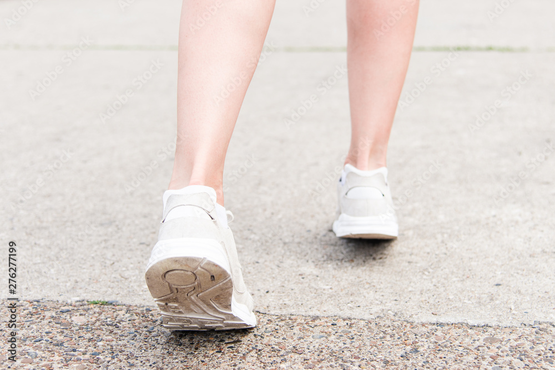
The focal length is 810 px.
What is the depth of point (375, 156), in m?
1.167
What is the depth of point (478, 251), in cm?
118.2
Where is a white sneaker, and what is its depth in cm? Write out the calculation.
Position in the image: (198, 266)
Edge pixels: (182, 188), (210, 329)
Apparent size = √((210 - 182)² + (329 - 188)²) = 144 px
Real size ≈ 15.5 cm
Distance from the camera = focal length × real size / apparent size = 810 × 15.5 / 144 = 87.2 cm
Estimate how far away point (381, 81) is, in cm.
113.4
